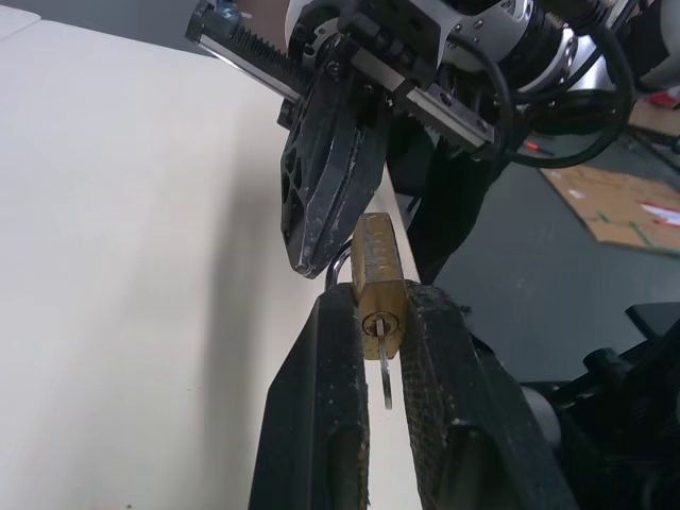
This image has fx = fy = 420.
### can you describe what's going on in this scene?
a black gripper is holding a brass padlock with a key sticking out of it, near the edge of a white table. another robot arm with a dark gripper is reaching in from above, close to the lock's shackle. beyond the table there's a grey floor with some cardboard on it.

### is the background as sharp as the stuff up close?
no, it's a bit blurrier

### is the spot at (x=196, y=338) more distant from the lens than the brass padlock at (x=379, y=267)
yes

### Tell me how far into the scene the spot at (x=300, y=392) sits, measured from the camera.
6.5 centimeters

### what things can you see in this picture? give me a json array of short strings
["brass padlock", "key", "black gripper fingers", "robot arm", "black cables", "white tabletop", "grey floor", "piece of cardboard"]

